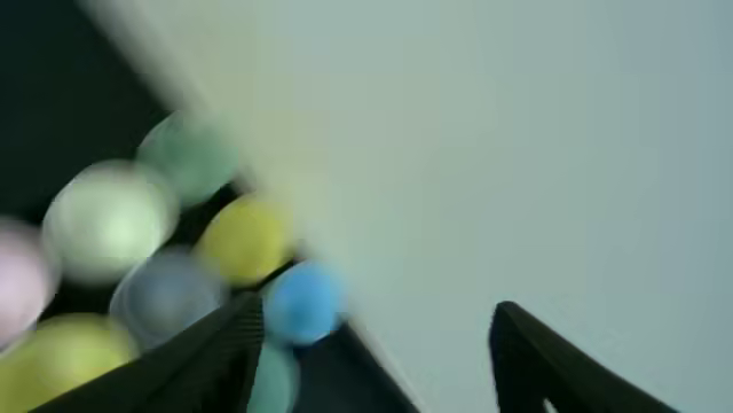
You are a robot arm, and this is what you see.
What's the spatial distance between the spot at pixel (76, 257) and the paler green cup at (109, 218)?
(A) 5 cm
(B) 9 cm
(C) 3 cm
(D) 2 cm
C
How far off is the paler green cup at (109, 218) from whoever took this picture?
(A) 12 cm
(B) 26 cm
B
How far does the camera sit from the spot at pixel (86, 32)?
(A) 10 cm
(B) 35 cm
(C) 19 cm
B
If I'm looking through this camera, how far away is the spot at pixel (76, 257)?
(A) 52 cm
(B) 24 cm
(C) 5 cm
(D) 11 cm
B
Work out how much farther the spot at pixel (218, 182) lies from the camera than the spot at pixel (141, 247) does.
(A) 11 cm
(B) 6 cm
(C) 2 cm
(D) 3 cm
B
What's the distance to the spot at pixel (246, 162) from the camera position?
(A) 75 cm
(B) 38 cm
B
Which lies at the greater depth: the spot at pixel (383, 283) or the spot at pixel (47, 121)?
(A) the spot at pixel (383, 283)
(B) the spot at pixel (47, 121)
A
